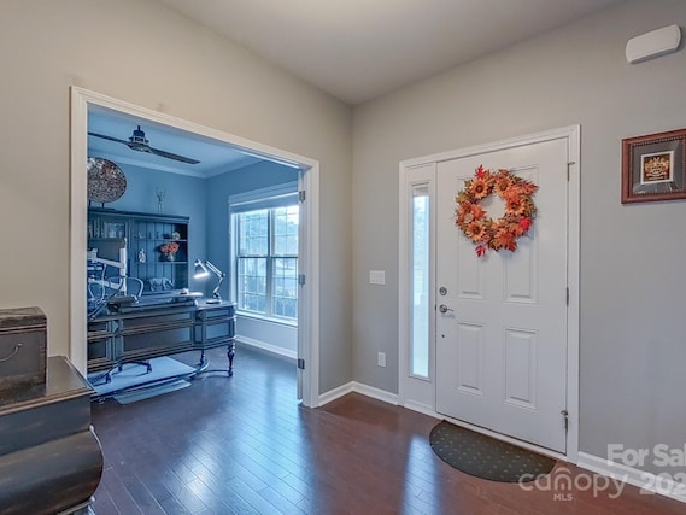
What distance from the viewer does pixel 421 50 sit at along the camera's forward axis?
257cm

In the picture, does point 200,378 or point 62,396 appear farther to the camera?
point 200,378

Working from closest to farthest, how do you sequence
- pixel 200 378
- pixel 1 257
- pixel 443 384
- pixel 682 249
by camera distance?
pixel 1 257, pixel 682 249, pixel 443 384, pixel 200 378

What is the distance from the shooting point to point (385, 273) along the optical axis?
326 cm

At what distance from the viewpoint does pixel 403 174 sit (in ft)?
10.2

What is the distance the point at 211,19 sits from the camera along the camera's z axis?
7.54 ft

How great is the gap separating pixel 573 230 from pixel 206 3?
2.63 metres

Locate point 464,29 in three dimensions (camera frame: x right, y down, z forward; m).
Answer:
(0.79, -1.48, 2.34)

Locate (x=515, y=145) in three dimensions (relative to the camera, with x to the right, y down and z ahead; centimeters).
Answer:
(120, -78, 251)

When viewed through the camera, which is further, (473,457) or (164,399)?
(164,399)

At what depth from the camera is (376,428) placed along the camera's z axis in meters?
2.73

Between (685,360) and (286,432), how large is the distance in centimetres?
249

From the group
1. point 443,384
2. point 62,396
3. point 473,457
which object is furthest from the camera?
point 443,384

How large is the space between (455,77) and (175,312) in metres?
3.19

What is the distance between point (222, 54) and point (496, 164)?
206 centimetres

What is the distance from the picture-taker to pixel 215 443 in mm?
2513

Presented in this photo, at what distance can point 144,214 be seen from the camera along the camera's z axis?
5.09 meters

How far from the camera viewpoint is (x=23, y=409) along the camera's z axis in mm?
1219

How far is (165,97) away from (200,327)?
222 cm

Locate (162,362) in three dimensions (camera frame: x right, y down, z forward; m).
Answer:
(-2.18, 1.27, 4.38)

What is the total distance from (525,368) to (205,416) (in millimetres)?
2468

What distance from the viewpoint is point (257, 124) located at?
2.69 metres

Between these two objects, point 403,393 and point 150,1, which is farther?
point 403,393
